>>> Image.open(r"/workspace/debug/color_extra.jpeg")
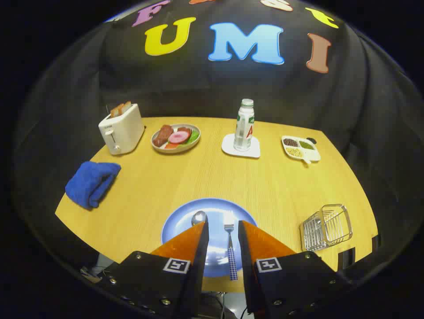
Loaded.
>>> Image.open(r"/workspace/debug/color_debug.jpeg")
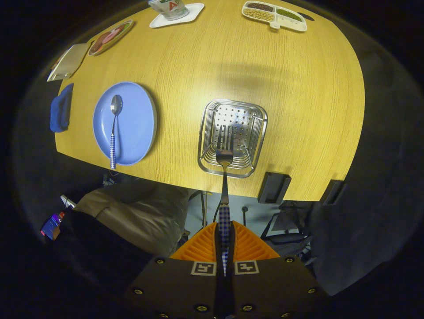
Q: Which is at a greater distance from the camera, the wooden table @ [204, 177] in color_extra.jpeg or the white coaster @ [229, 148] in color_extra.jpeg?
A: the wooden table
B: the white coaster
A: B
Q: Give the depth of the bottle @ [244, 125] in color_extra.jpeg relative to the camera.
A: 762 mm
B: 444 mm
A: B
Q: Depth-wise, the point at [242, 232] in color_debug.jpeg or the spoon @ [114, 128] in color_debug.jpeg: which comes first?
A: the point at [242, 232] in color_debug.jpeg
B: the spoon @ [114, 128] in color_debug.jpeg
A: A
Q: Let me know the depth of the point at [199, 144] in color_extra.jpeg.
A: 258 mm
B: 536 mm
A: B
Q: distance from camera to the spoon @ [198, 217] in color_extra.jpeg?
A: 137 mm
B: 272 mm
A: B
